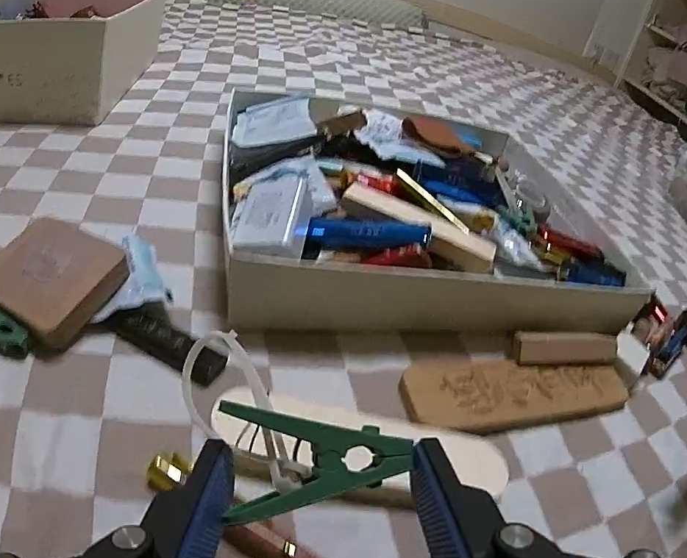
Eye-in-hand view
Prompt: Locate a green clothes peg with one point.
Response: column 322, row 464

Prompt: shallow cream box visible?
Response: yes

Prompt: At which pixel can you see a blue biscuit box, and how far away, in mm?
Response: no blue biscuit box in this image

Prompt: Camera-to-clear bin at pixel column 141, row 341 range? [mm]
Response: no clear bin in this image

